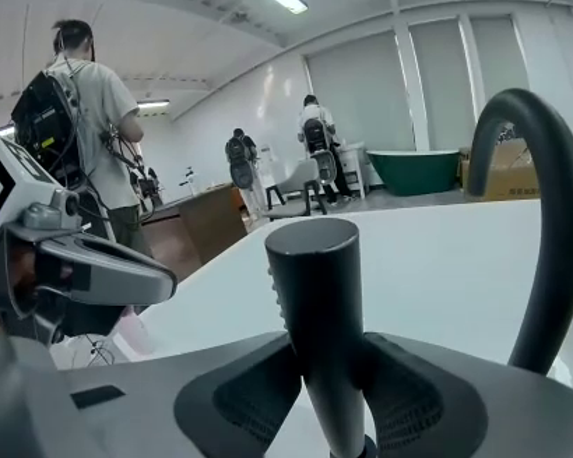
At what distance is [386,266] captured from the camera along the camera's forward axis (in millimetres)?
457

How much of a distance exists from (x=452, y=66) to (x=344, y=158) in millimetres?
2227

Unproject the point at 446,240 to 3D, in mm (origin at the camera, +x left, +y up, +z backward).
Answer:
(-414, -32, -452)

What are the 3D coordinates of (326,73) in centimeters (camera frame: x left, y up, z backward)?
(-57.7, 270.5, -314.6)

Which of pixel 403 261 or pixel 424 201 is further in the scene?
pixel 424 201

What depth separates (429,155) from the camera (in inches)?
85.68

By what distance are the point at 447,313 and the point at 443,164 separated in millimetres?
2732

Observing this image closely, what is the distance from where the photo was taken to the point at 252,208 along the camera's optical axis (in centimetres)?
382.9

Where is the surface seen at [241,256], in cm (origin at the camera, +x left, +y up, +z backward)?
(15.8, -9.3, -74.0)

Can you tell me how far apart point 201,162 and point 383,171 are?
476.8 centimetres

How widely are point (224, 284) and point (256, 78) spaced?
450.9 centimetres

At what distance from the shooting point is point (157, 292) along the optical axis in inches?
5.98

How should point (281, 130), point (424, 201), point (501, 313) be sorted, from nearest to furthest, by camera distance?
point (501, 313) < point (424, 201) < point (281, 130)

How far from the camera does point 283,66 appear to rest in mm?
3417

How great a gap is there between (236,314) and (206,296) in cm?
14.6

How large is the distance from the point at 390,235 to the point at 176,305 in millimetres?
644

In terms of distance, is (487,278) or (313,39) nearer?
(487,278)

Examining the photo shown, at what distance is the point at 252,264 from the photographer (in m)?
0.662

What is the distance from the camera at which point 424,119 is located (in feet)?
8.356

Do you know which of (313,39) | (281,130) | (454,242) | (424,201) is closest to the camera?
(454,242)

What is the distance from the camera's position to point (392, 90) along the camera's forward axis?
268.9 cm

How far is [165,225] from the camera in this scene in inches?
57.84
